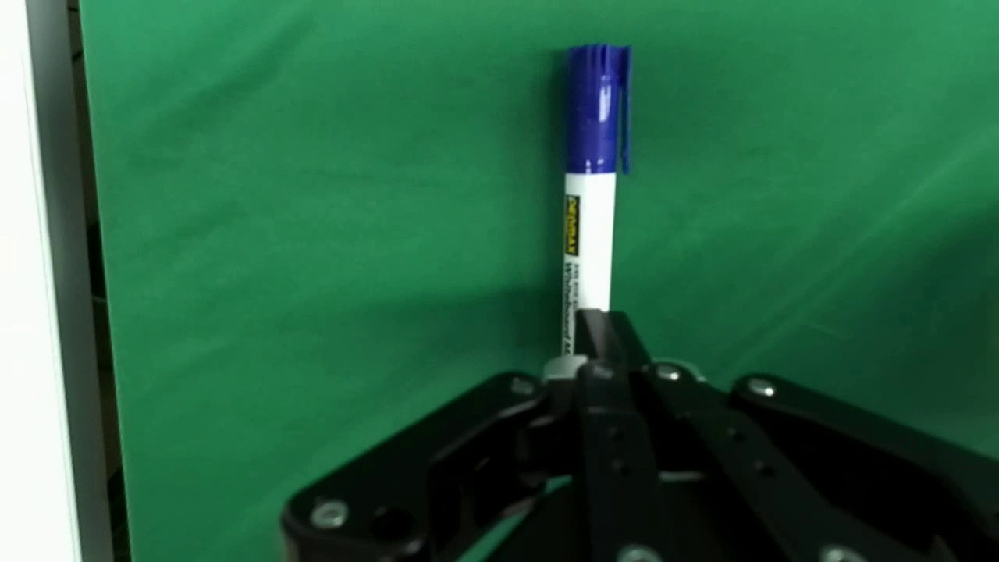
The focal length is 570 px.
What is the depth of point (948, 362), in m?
0.21
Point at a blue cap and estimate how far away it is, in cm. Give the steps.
Pixel: (598, 61)
Edges: (598, 173), (600, 45)
Span in pixels = sqrt((600 - 598)^2 + (173 - 45)^2) = 128 px
Real span ≈ 3.6 cm
Depth = focal length * real span / span in pixels = 570 * 3.6 / 128 = 16.0 cm
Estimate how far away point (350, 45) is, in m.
0.17
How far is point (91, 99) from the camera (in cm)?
17.2
